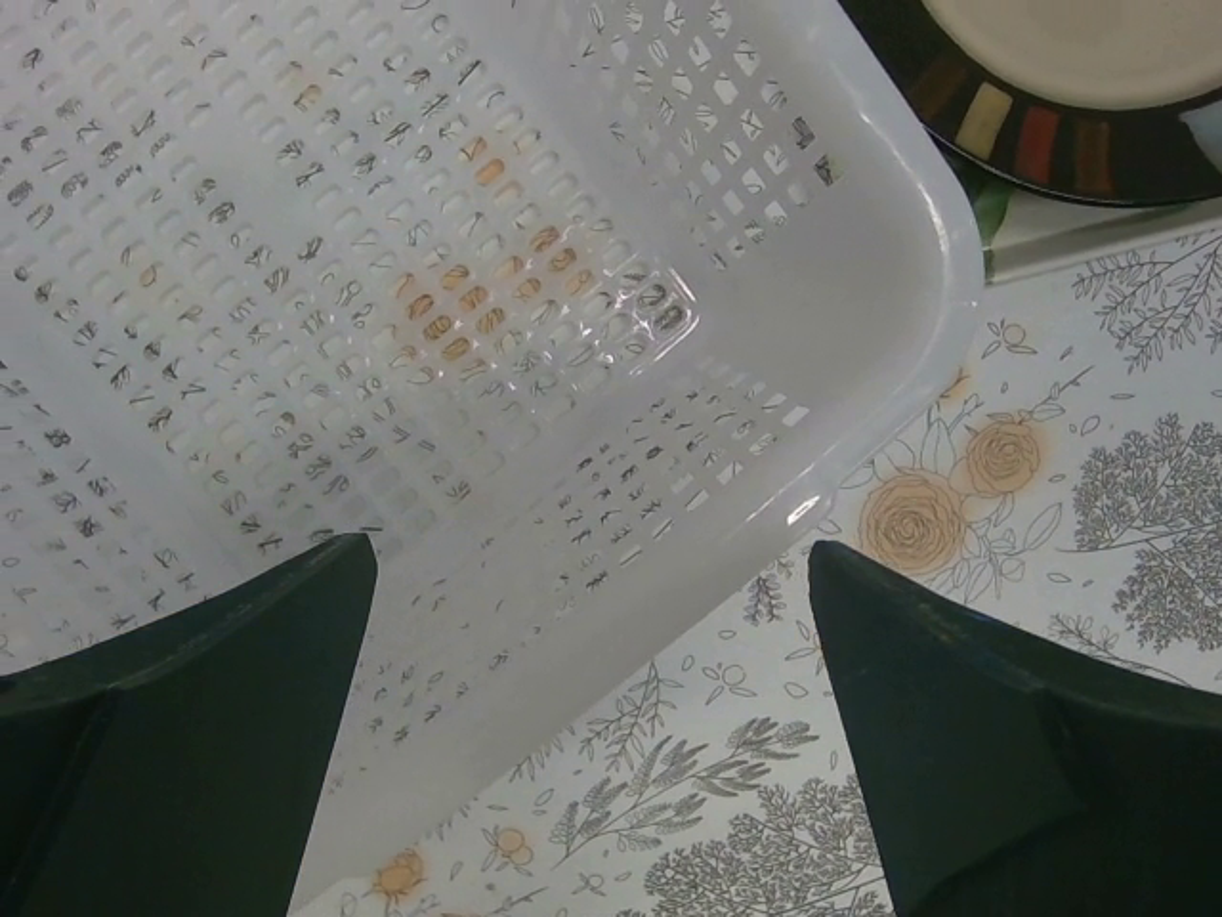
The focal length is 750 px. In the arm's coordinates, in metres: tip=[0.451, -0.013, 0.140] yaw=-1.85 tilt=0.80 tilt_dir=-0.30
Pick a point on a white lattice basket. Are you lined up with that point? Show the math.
White lattice basket: at (548, 295)
Going straight down, the gripper lands at: (584, 491)
Offset right in the image ≈ -0.014 m
Offset up in the image ≈ 0.069 m
Image right, in the arm's axes = (cos(yaw), sin(yaw)) = (cos(-1.85), sin(-1.85)) = (-0.276, -0.961)
Image up, in the arm's axes = (-sin(yaw), cos(yaw)) = (0.961, -0.276)
Move = offset right × image right + offset up × image up = -0.014 × (-0.276, -0.961) + 0.069 × (0.961, -0.276) = (0.070, -0.006) m
New position = tip + move = (0.451, -0.013) + (0.070, -0.006) = (0.521, -0.019) m
Distance to move = √(0.070² + (-0.006)²) = 0.070 m
Lined up (within 0.02 m)? 0.070 ≥ 0.02, so no
